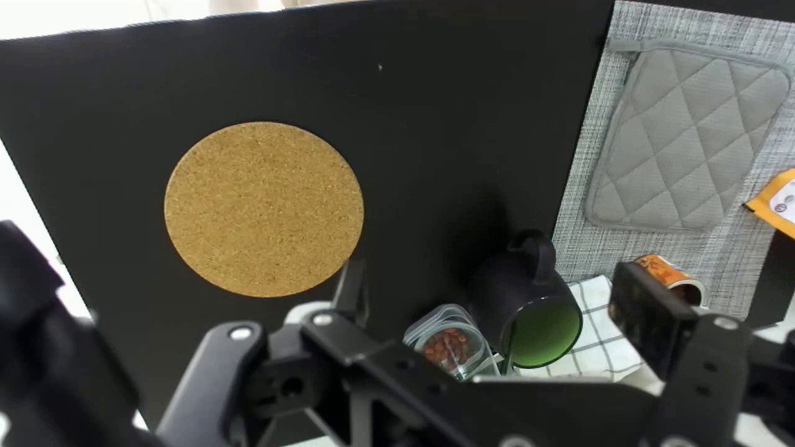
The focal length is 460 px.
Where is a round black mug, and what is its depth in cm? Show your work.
Position in the image: (512, 292)
Edge pixels: (497, 254), (556, 360)
Span in the image = sqrt((556 - 497)^2 + (360 - 254)^2) = 121 px
Real span ≈ 12.4 cm
Distance = focal length * real span / span in the image = 460 * 12.4 / 121 = 47.1 cm
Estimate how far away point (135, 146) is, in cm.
39.8
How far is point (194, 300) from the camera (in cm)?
47.4
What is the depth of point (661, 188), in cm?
52.9
